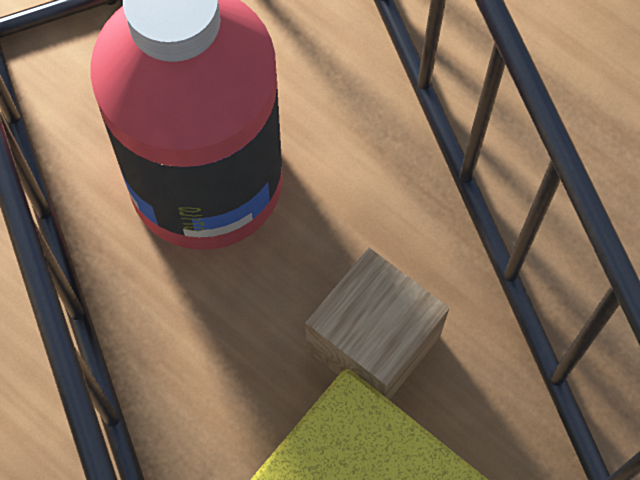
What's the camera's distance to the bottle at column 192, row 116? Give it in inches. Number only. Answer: 17.3
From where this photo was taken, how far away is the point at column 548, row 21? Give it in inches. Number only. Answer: 22.8
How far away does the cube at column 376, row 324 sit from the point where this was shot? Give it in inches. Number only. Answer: 19.3
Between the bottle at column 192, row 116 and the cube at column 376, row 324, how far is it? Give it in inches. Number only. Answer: 4.3
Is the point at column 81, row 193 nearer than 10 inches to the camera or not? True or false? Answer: False
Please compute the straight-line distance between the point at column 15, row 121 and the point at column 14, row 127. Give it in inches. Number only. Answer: 0.1
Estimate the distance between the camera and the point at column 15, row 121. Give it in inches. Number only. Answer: 21.6
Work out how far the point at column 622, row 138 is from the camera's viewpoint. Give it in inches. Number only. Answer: 22.0
